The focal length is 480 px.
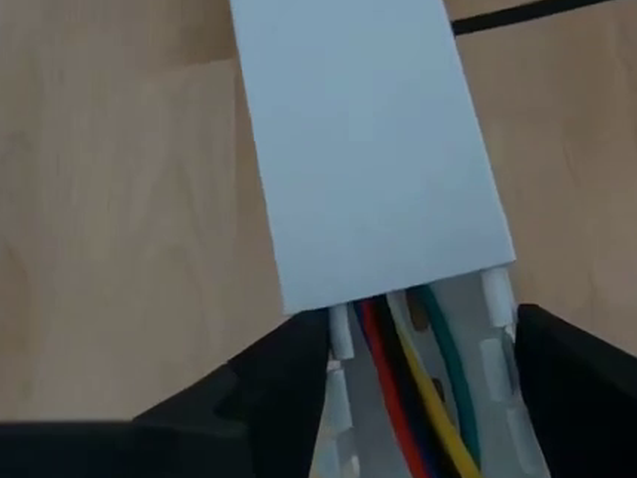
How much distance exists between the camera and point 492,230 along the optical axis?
9.6cm

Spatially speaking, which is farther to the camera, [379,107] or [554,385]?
[379,107]

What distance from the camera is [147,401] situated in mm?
173

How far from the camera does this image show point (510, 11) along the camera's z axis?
0.536 feet

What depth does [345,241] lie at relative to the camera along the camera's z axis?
10.1 centimetres

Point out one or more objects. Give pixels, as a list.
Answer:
- white slotted channel [498,370]

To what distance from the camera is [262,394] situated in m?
0.07

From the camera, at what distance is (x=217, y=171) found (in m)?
0.18

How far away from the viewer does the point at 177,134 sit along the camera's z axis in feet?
0.64

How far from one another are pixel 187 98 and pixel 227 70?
0.063ft

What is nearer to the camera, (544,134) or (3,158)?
(544,134)

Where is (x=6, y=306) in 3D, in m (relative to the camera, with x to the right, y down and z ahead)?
(-0.120, 0.026, 0.201)

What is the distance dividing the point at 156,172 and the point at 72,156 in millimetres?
41

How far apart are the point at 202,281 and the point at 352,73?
100 mm

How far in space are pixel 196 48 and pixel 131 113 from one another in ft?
0.12

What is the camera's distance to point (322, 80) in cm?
10.8

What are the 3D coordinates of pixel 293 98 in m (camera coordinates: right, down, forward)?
(-0.005, -0.031, 0.109)

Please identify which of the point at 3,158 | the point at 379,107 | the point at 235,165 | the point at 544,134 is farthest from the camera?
the point at 3,158
